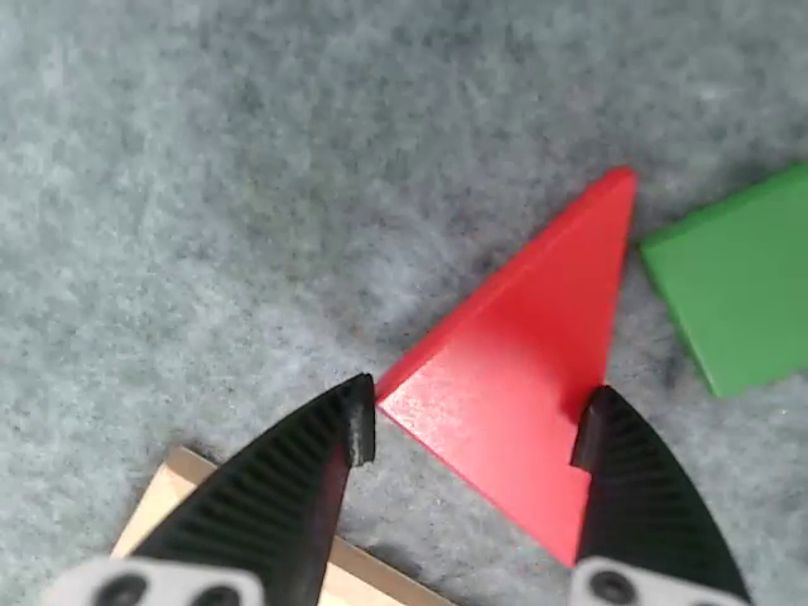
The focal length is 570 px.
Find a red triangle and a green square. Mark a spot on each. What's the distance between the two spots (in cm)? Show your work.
Red triangle: at (524, 366), depth ≈ 11.3 cm
Green square: at (745, 279), depth ≈ 10.6 cm
Difference across the image ≈ 4.3 cm
Depth difference = 11.3 − 10.6 = 0.7 cm
Total distance = √(difference across the image² + depth difference²) = √(4.3² + 0.7²) = 4.4 cm
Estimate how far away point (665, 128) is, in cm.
10.6
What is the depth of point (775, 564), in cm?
13.9
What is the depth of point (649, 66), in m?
0.102
